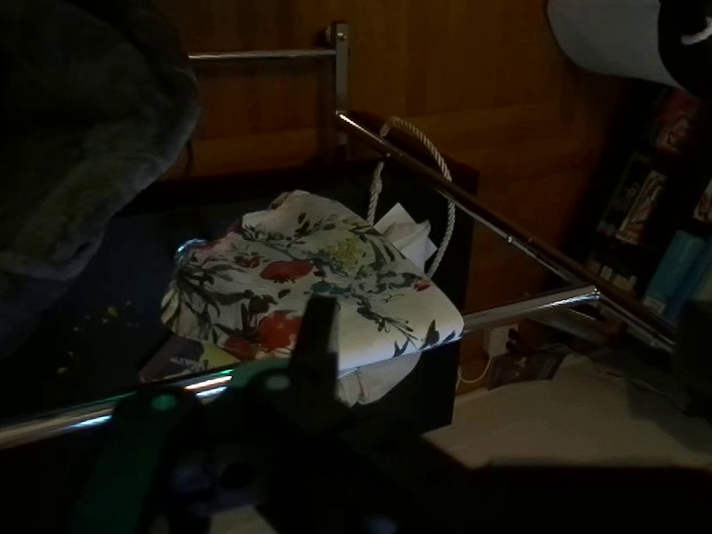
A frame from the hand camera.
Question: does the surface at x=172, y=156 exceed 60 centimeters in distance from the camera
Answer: Nope

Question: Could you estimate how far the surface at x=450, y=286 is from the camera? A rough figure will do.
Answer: Approx. 112 centimeters

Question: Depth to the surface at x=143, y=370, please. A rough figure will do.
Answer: Approx. 93 centimeters

